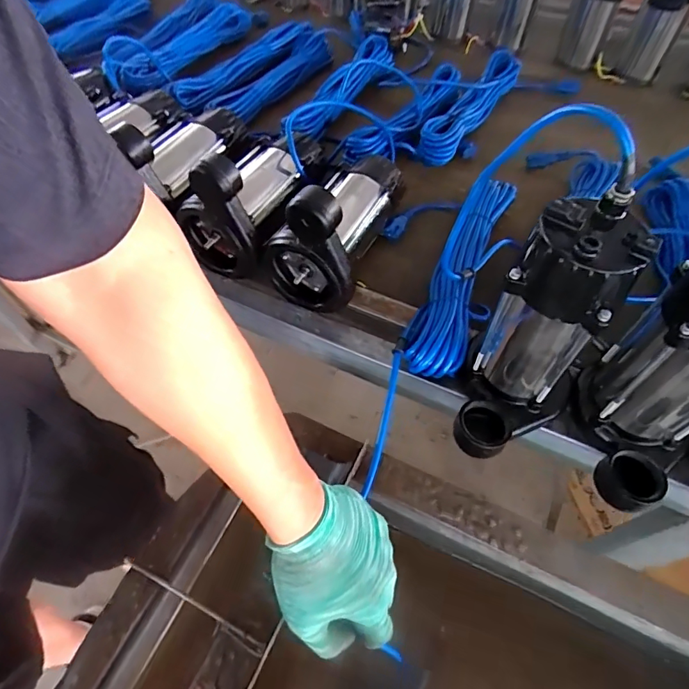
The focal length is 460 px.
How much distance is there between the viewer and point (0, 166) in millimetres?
195

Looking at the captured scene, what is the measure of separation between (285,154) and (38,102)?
0.481 m

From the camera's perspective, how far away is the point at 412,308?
610 millimetres

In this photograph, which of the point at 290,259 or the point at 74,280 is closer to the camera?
the point at 74,280

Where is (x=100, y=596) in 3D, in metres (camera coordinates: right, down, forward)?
(-0.606, 0.625, 1.150)

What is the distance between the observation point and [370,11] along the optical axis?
1.010 m

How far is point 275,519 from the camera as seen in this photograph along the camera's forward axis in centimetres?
35.0

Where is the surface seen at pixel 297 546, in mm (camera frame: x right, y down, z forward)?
(-37, 158, 362)

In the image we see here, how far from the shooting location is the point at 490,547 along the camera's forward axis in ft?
1.514

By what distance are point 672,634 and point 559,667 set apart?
0.186 metres

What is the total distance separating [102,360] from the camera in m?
0.278

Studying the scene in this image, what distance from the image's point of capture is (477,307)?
1.964ft

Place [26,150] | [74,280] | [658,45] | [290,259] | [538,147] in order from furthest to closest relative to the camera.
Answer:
[658,45] → [538,147] → [290,259] → [74,280] → [26,150]

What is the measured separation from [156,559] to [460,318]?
0.411 metres

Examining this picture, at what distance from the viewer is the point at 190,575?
18.20 inches

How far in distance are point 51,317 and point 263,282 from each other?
14.38 inches

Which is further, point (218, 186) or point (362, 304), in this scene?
point (362, 304)

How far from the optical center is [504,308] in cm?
42.6

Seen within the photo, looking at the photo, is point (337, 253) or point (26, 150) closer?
point (26, 150)

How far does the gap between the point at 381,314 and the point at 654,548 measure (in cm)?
46.6

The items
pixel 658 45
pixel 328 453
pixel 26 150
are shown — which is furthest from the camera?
pixel 658 45

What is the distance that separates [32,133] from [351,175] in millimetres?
485

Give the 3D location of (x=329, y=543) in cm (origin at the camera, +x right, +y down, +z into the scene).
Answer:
(-1.2, 15.9, 37.1)
